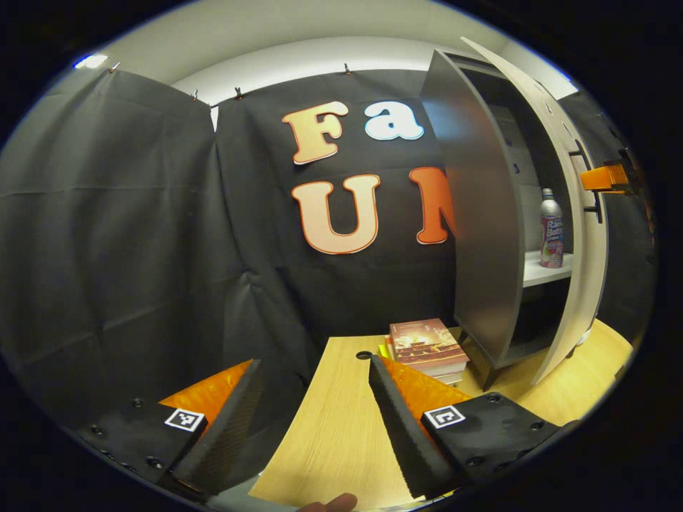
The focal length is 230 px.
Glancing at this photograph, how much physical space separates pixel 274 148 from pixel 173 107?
51.1 centimetres

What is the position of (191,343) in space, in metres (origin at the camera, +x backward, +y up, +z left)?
(-0.555, -0.318, 0.467)

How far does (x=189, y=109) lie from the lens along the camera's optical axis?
62.3 centimetres

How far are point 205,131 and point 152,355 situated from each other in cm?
101.0

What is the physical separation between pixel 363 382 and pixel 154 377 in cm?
60.7

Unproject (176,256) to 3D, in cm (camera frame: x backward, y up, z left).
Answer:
(-56.5, 0.0, 50.2)

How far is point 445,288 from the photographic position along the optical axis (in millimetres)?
841

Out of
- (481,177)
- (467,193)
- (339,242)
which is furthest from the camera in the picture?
(339,242)

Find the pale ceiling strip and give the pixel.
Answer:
(314,53)

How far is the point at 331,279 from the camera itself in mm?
900

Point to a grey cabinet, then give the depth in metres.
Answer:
(485, 235), 0.454 metres

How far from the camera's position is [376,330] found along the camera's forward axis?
0.910 metres

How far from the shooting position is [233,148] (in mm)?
821

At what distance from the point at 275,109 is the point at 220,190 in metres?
0.507

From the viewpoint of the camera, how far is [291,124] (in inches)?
32.05

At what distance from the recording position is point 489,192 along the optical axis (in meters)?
0.396

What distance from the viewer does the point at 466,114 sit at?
357 mm

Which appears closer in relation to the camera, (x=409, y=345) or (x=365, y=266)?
(x=409, y=345)

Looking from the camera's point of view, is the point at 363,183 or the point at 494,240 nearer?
the point at 494,240
